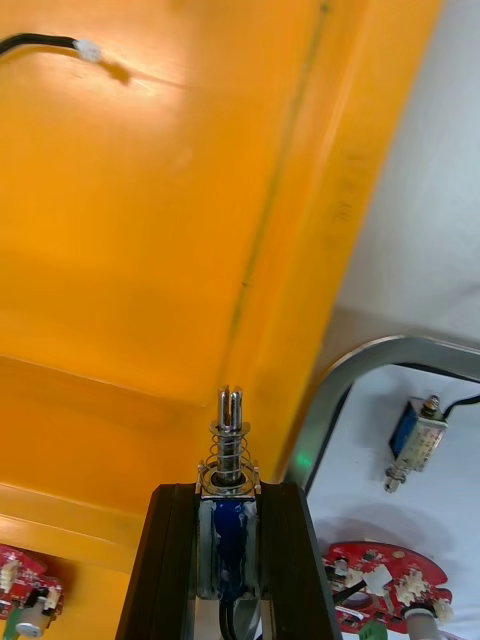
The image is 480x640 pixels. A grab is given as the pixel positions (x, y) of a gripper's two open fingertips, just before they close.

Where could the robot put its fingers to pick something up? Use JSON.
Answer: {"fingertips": [[67, 88], [83, 6]]}

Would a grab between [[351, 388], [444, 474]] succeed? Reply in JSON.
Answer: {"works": true}

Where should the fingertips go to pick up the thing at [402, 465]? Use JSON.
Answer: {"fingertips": [[340, 436], [471, 431]]}

